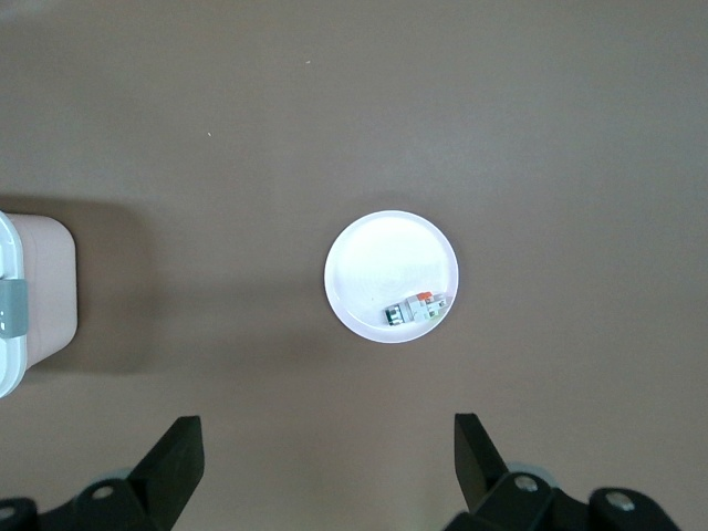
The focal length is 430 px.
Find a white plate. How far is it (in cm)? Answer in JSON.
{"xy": [392, 257], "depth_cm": 60.3}
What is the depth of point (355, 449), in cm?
63.9
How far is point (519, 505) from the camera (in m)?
0.097
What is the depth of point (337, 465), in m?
0.643
